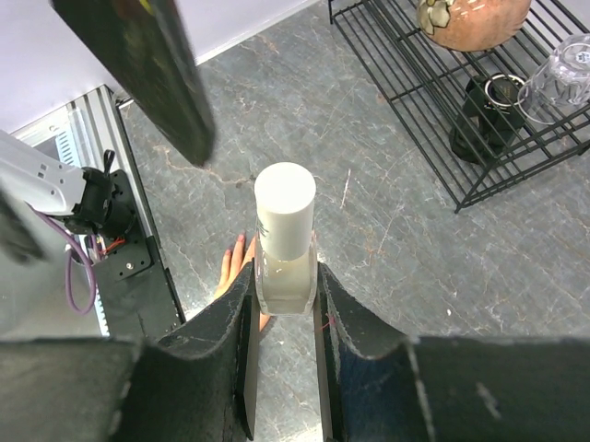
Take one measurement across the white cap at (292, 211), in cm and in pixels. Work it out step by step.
True span ≈ 1.4 cm
Opposite edges: (257, 211), (312, 211)
Span in pixels = 312 − 257 = 55 px
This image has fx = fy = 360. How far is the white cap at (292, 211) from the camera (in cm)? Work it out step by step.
Distance from the camera = focal length × true span ÷ span in pixels = 360 × 1.4 ÷ 55 = 9.2 cm
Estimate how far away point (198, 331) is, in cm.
8.4
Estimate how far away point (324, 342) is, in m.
0.123
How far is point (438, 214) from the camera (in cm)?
53.0
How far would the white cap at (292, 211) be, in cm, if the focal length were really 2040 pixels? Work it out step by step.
Distance from the camera = focal length × true span ÷ span in pixels = 2040 × 1.4 ÷ 55 = 51.9 cm
